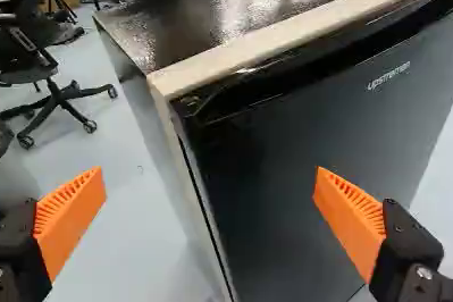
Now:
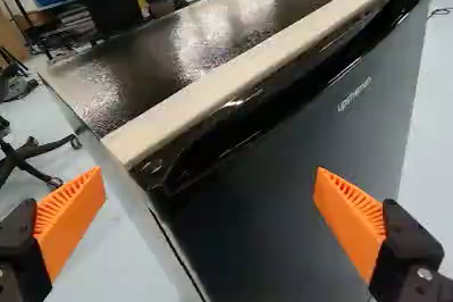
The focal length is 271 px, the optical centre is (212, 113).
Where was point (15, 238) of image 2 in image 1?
on the gripper
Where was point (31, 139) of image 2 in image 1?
[73, 82]
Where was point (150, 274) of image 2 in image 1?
[163, 219]
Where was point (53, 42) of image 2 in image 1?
out of view
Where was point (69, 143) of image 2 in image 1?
[107, 92]
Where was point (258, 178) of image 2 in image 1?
[277, 134]
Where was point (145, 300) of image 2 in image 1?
[156, 240]
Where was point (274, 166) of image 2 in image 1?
[294, 126]
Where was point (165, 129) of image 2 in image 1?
[202, 75]
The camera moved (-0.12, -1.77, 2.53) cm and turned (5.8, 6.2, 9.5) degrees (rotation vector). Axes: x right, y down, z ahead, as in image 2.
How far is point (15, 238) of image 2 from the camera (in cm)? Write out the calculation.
In image 1: it moves with the camera, so can't triangulate
Depth by eye: about 11.3 cm
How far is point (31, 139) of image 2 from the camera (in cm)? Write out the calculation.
In image 1: (73, 82)
Lens distortion: small
Without the rotation = (73, 82) rotated by (-5.8, -6.2, -9.5) degrees = (33, 136)
Parallax in y = 136 - 139 = -3 px, too small to triangulate
Depth by eye: about 181.4 cm
